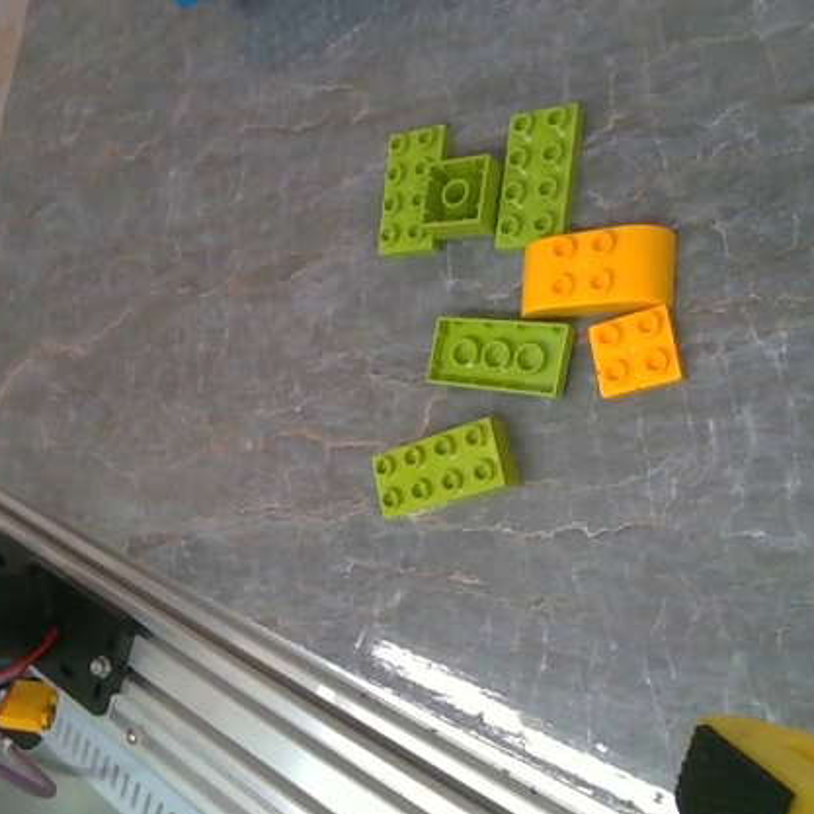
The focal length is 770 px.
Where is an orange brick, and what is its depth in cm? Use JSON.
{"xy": [596, 272], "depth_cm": 31.2}
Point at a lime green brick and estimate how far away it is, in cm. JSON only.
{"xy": [461, 463], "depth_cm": 34.4}
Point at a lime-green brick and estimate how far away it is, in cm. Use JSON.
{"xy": [414, 151], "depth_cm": 38.8}
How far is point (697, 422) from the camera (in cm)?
30.3
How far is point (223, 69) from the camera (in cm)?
49.5
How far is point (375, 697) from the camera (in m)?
0.38
